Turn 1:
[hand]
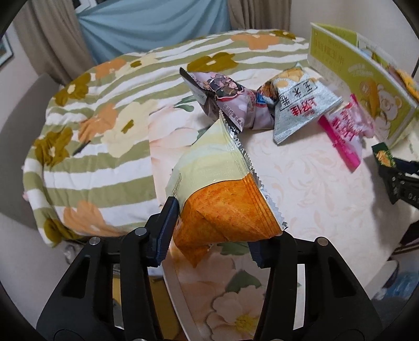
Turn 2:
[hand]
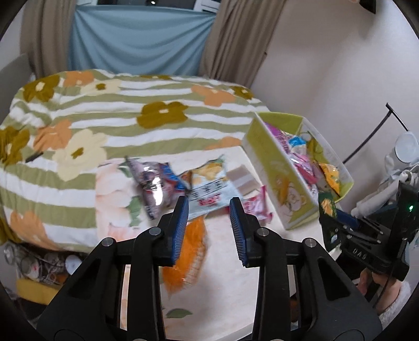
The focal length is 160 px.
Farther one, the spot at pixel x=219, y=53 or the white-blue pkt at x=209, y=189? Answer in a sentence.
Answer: Between the spot at pixel x=219, y=53 and the white-blue pkt at x=209, y=189, the one lying at greater depth is the spot at pixel x=219, y=53.
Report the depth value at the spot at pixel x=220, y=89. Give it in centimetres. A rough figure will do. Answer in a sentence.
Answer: From the lens, the spot at pixel x=220, y=89 is about 109cm away.
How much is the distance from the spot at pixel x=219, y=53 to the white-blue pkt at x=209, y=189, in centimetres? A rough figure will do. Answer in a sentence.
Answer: The white-blue pkt at x=209, y=189 lies at a distance from the spot at pixel x=219, y=53 of about 139cm.
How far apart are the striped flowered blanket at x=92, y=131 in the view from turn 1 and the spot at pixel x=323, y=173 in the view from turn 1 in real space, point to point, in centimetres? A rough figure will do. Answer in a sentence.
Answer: The distance of the striped flowered blanket at x=92, y=131 in the view from turn 1 from the spot at pixel x=323, y=173 in the view from turn 1 is about 87cm.
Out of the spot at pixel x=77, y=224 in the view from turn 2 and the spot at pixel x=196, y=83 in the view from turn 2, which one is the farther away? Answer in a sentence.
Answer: Of the spot at pixel x=77, y=224 in the view from turn 2 and the spot at pixel x=196, y=83 in the view from turn 2, the one farther from the camera is the spot at pixel x=196, y=83 in the view from turn 2.
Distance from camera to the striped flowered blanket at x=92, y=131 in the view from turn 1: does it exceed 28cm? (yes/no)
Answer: yes
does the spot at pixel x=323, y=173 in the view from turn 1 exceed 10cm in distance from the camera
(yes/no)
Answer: yes
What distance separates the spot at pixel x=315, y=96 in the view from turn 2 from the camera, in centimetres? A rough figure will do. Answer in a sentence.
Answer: Seen from the camera, the spot at pixel x=315, y=96 in the view from turn 2 lies at a depth of 97cm.
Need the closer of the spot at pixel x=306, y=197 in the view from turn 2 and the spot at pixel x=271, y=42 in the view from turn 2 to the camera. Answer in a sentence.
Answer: From the camera's viewpoint, the closer of the spot at pixel x=306, y=197 in the view from turn 2 and the spot at pixel x=271, y=42 in the view from turn 2 is the spot at pixel x=306, y=197 in the view from turn 2.
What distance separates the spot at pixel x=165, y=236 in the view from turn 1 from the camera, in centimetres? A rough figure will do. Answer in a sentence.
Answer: The depth of the spot at pixel x=165, y=236 in the view from turn 1 is 8cm.
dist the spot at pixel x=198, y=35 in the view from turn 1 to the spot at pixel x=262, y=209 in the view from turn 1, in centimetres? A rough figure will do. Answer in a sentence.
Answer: The estimated distance from the spot at pixel x=262, y=209 in the view from turn 1 to the spot at pixel x=198, y=35 in the view from turn 1 is 149cm.
